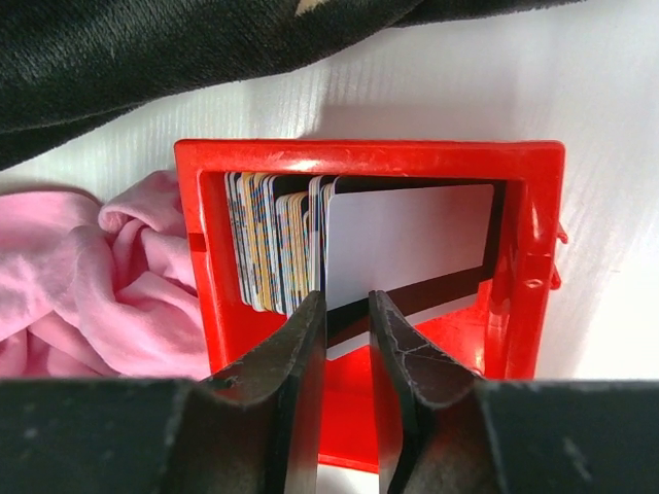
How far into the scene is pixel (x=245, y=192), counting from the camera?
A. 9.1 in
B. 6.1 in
B.
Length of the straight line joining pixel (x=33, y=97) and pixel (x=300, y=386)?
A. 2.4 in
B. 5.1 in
B.
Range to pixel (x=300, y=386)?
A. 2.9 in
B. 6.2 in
A.
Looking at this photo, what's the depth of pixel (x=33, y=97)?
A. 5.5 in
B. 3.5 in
A.
